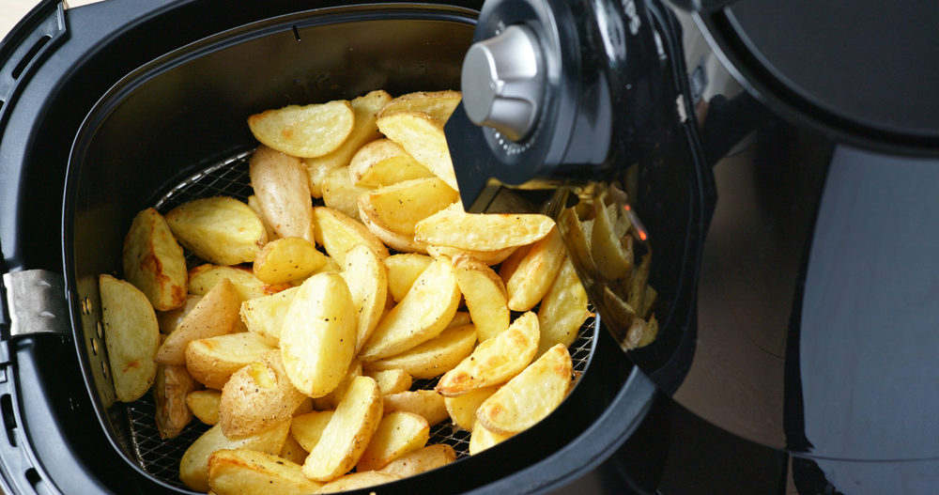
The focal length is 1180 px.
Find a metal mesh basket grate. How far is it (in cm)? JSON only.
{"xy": [145, 408], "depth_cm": 56.7}
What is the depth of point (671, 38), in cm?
40.0
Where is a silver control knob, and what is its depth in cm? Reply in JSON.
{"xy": [504, 82], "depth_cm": 41.5}
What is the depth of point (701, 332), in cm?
43.5
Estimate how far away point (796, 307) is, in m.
0.411
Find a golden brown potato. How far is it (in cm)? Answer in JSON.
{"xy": [482, 229], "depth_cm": 54.9}
